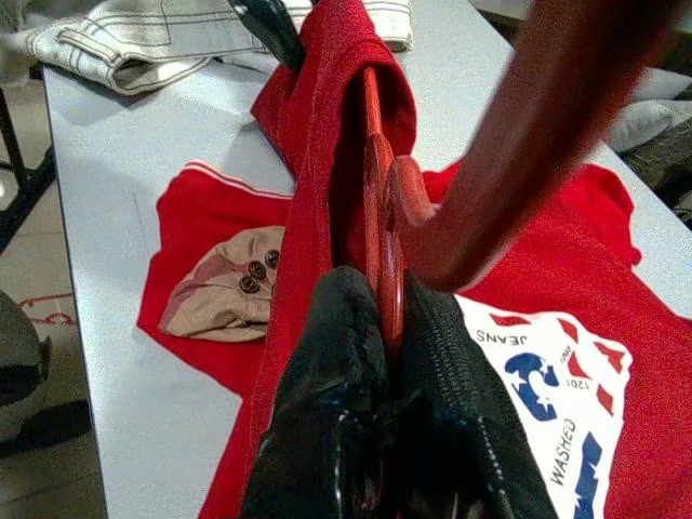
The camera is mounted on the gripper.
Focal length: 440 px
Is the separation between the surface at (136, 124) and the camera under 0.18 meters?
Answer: no
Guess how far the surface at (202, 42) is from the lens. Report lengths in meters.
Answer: It's about 0.408 meters away.
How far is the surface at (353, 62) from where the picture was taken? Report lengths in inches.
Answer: Looks like 4.8 inches.
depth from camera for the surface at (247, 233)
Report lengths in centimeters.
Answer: Around 26.9 centimeters.
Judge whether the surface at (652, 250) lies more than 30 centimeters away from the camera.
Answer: yes
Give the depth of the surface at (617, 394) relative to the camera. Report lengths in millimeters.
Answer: About 271 millimeters.
